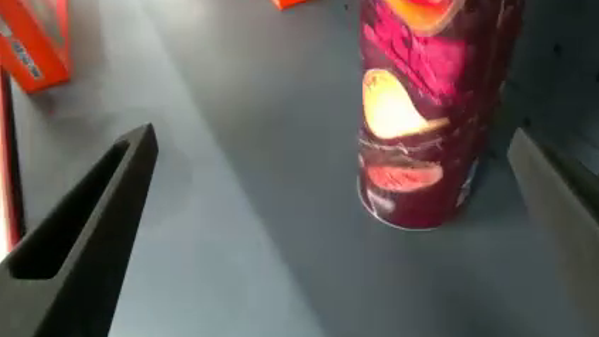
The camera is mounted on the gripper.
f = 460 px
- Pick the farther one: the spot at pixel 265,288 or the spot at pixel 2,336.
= spot at pixel 265,288
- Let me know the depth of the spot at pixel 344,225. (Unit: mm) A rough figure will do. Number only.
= 293
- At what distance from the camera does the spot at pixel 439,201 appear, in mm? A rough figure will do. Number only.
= 261
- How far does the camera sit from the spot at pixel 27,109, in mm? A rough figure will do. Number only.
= 390
